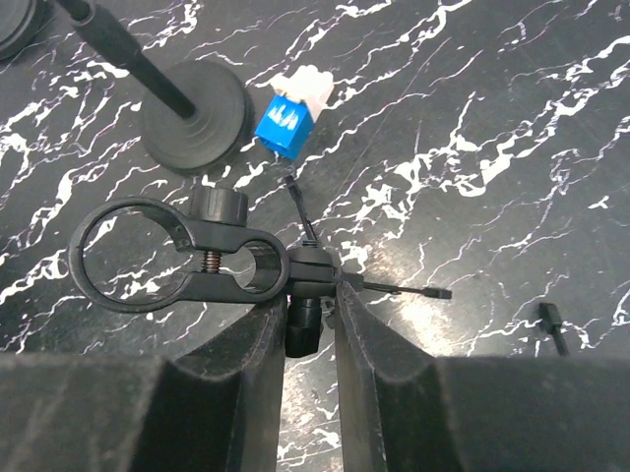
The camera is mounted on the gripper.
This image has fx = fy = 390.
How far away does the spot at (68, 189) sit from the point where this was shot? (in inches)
Its depth is about 15.0in.
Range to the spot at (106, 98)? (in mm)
It's about 386mm away.
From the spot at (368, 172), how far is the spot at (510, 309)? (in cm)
Around 16.0cm.
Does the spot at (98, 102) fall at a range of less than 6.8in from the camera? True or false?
False.
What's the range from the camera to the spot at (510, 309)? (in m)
The camera is 0.304m from the spot at (510, 309).
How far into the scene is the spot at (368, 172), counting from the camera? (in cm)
33.5cm from the camera.
